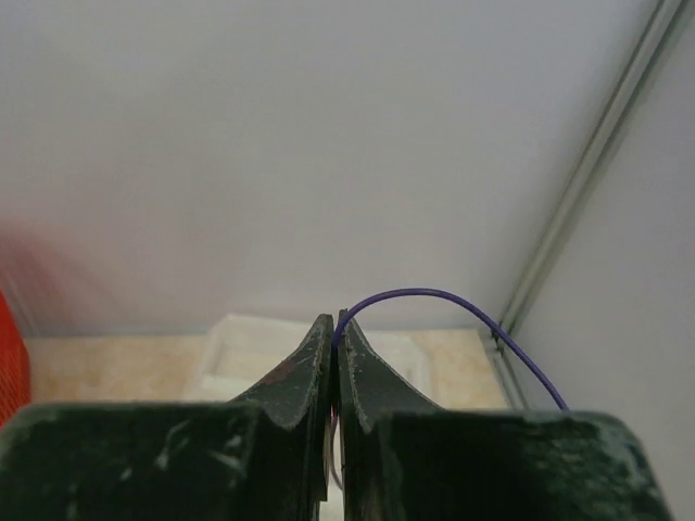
How much distance separates the camera from the surface at (510, 40), in m? -> 0.475 m.
How far apart are the surface at (83, 305) and the surface at (99, 280) in real space, point to point, in m? -> 0.068 m.
Looking at this photo, what's the depth of the surface at (32, 380), in m? -> 0.634 m.
Depth estimate for the surface at (83, 305), please. Use m. -> 0.677 m.
The surface at (99, 280) — depth, in m? -> 0.646 m.
